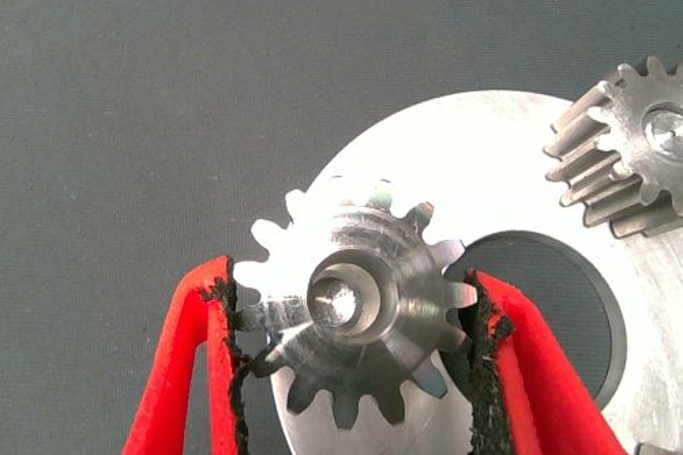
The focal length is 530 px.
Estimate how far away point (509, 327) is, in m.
0.08
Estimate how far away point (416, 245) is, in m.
0.09
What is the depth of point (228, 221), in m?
0.15
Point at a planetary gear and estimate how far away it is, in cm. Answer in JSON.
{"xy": [356, 303], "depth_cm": 8.9}
